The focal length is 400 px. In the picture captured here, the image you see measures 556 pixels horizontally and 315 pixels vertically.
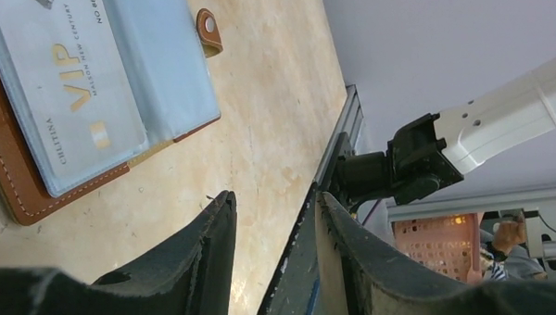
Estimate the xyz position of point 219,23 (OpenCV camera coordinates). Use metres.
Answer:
(-0.046, -0.104, 0.308)

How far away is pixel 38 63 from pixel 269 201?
0.737 feet

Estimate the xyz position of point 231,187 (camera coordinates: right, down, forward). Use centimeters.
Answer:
(-3.3, 2.1, 28.4)

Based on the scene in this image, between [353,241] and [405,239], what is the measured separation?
90.5cm

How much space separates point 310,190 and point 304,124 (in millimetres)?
77

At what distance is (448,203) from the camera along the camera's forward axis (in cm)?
90.2

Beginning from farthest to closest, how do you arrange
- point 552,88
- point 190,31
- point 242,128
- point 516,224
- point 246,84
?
point 516,224 > point 552,88 > point 246,84 > point 242,128 > point 190,31

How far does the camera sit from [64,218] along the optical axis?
157mm

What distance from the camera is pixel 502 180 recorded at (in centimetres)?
87.6

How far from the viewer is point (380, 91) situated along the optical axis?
81.1cm

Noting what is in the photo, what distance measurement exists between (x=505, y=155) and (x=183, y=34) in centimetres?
81.7

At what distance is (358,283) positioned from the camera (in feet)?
0.233

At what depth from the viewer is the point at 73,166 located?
154mm

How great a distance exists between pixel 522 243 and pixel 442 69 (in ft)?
1.709

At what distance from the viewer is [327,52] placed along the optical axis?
0.644 meters

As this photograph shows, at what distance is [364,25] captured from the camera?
75.2 cm

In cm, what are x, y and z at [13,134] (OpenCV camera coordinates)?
(-9.2, -0.8, 13.7)

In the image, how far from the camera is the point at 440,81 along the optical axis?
768 mm

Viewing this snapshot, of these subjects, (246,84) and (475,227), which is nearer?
(246,84)

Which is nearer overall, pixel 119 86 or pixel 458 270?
pixel 119 86

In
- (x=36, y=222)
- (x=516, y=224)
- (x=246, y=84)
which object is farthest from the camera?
(x=516, y=224)

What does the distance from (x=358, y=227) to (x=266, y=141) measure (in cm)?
25.5

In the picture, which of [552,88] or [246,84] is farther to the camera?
[552,88]
